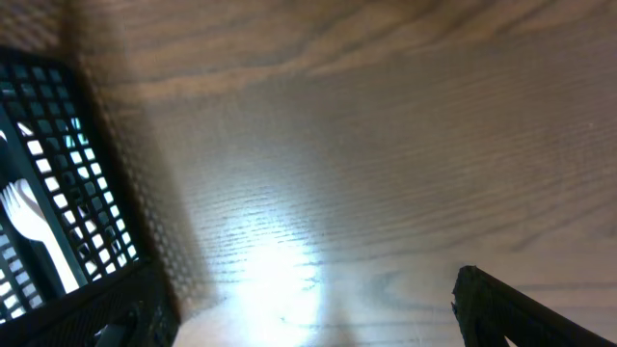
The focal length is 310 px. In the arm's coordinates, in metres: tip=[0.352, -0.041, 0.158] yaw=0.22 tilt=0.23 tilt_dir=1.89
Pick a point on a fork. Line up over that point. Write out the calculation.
Fork: at (31, 225)
Spot straight below the gripper: (311, 173)
Offset right in the picture ≈ -0.237 m
Offset up in the picture ≈ -0.043 m
Picture right, in the arm's axes = (cos(yaw), sin(yaw)) = (cos(0.22), sin(0.22)) = (0.976, 0.218)
Picture up, in the arm's axes = (-sin(yaw), cos(yaw)) = (-0.218, 0.976)
Move = offset right × picture right + offset up × picture up = -0.237 × (0.976, 0.218) + (-0.043) × (-0.218, 0.976) = (-0.222, -0.094) m
Target = tip + move = (0.352, -0.041) + (-0.222, -0.094) = (0.130, -0.135) m
Length of the move = √((-0.222)² + (-0.094)²) = 0.241 m
Lined up already (within 0.02 m)? 0.241 ≥ 0.02, so no
